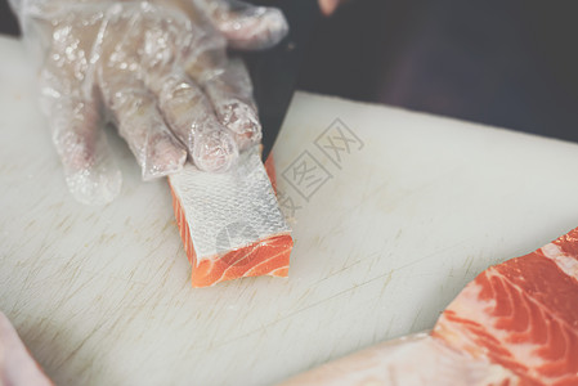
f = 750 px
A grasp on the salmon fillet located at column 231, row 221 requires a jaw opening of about 5.0 cm.
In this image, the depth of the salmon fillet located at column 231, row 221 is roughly 36.6 cm.
